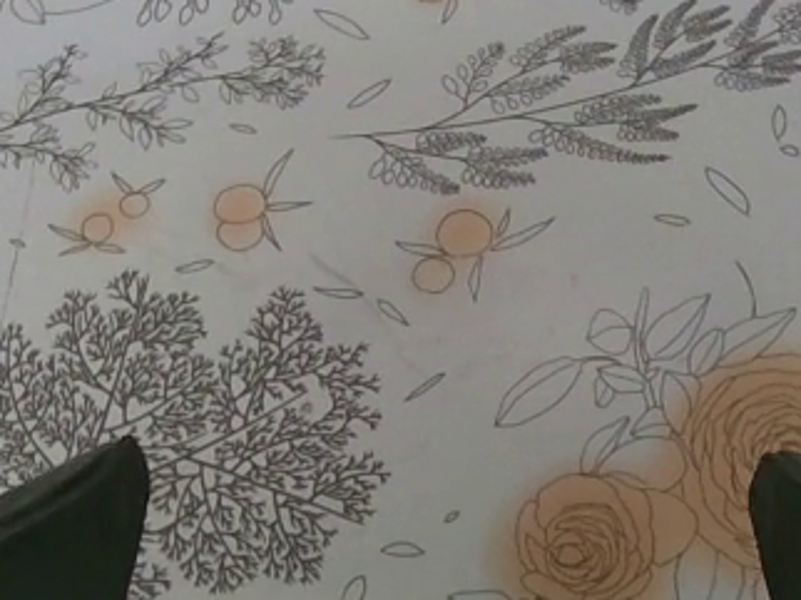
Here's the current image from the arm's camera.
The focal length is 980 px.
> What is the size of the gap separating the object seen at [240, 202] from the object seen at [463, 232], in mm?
approximately 37 mm
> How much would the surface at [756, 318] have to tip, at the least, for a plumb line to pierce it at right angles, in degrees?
approximately 0°
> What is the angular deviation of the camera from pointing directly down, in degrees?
approximately 19°
